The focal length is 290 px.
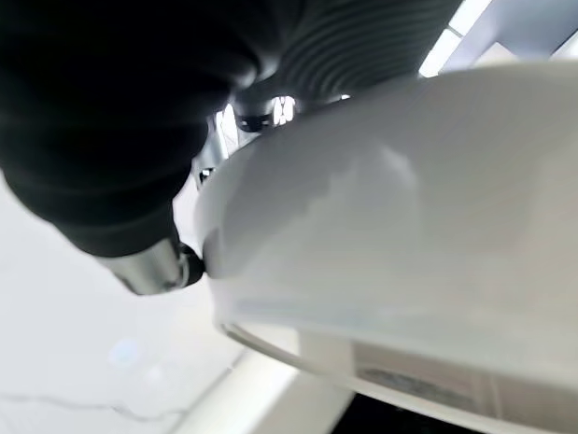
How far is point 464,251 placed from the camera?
0.073 m

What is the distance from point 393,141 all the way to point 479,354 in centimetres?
5.7

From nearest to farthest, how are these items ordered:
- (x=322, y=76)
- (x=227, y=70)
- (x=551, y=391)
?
(x=227, y=70), (x=322, y=76), (x=551, y=391)

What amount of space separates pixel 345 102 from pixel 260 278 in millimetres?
61

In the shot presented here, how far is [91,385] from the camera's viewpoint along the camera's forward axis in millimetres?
489

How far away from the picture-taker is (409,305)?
0.261 ft

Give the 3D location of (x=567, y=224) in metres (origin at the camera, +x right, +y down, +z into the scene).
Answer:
(0.057, 0.002, 0.063)

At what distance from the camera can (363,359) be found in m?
0.160

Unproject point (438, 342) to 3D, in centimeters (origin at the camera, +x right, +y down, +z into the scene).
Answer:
(3.9, 3.2, 7.7)

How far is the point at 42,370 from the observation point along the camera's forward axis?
1.456 ft

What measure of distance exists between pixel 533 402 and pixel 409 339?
11.1cm

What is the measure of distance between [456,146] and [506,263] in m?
0.029

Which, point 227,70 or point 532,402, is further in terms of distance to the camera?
point 532,402

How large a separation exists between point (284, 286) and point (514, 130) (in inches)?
2.81

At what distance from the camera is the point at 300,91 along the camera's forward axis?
0.276 feet

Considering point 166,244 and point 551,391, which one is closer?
point 166,244

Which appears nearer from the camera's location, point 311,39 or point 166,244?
point 311,39

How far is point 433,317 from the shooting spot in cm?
7.7

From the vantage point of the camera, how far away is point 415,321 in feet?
0.261

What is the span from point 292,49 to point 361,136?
1.04 inches

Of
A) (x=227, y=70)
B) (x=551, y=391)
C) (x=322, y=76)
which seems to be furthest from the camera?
(x=551, y=391)

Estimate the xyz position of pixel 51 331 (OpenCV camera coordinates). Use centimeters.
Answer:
(-38.6, 18.7, 45.0)

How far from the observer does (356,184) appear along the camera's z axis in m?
0.082
